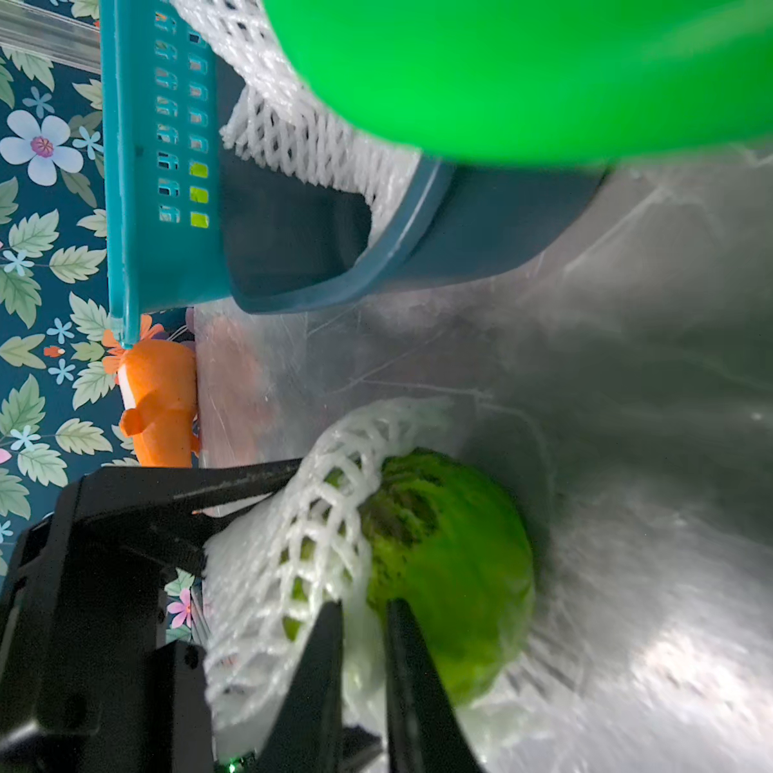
claw tip to the green custard apple at (456, 568) distance:
28 millimetres.
